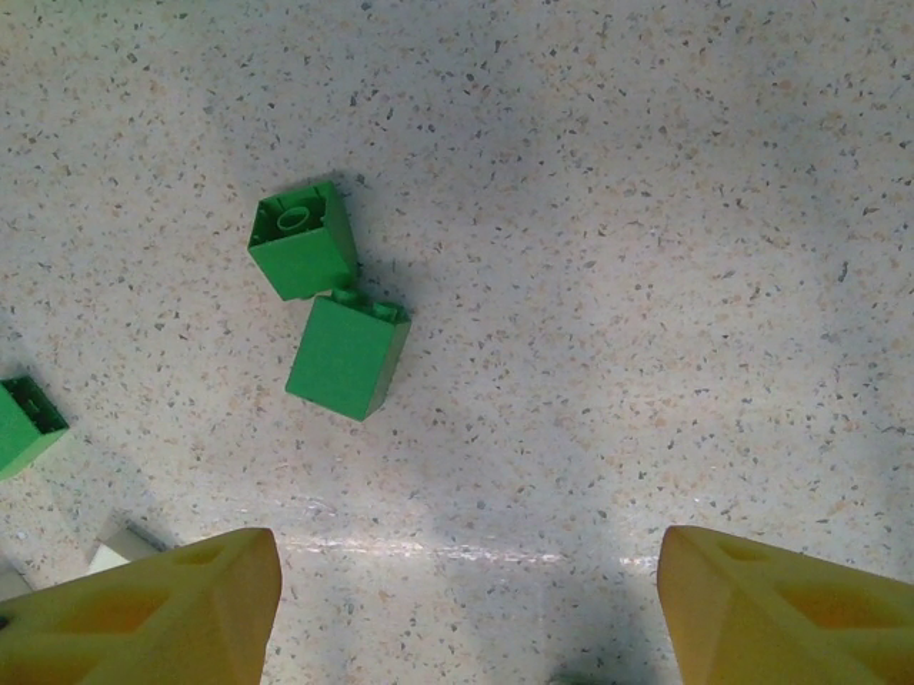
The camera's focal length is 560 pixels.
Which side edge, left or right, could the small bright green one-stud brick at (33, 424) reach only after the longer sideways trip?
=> Right
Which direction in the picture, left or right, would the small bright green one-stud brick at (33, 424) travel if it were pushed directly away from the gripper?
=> Left
